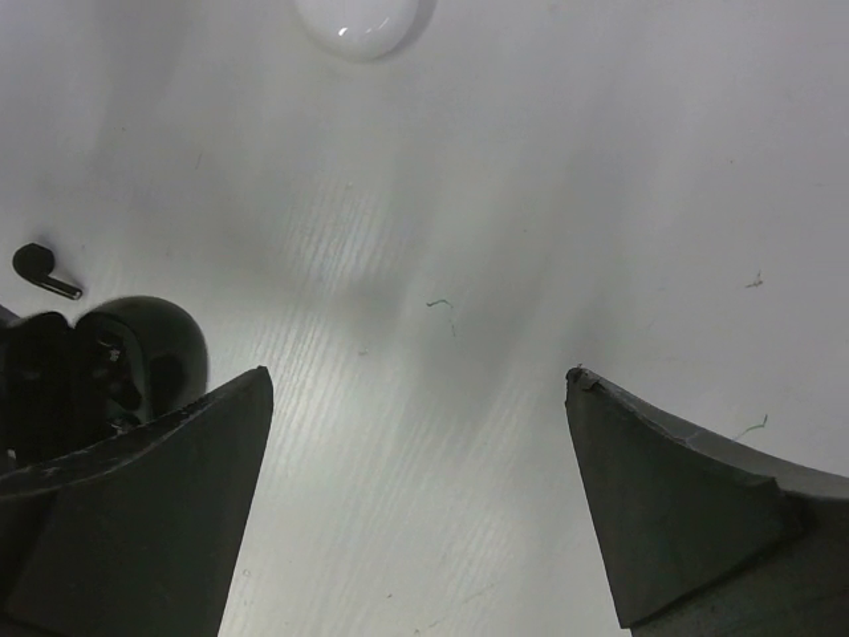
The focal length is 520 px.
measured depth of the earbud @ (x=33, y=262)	23.2 cm
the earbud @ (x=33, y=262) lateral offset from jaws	left by 17.5 cm
